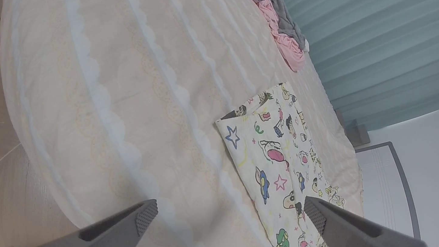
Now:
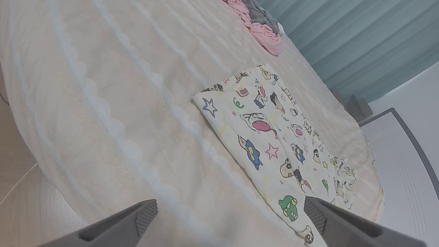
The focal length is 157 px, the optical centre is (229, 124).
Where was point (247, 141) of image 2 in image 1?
[261, 172]
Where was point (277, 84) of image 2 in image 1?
[294, 106]
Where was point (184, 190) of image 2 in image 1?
[197, 226]
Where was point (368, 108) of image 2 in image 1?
[367, 137]
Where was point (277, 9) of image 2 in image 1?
[300, 20]
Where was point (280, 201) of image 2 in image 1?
[276, 235]
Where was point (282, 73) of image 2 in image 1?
[299, 93]
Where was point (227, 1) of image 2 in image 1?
[258, 3]
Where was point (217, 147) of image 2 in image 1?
[233, 179]
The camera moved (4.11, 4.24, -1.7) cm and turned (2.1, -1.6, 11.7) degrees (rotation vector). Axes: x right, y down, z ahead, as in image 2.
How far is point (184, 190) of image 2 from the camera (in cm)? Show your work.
Same point in image 1: (197, 226)
Lens distortion: too large to triangulate
Estimated depth ≈ 15.3 cm
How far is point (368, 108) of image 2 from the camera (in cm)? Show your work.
Same point in image 1: (367, 137)
Lens distortion: too large to triangulate
Estimated depth ≈ 124.7 cm
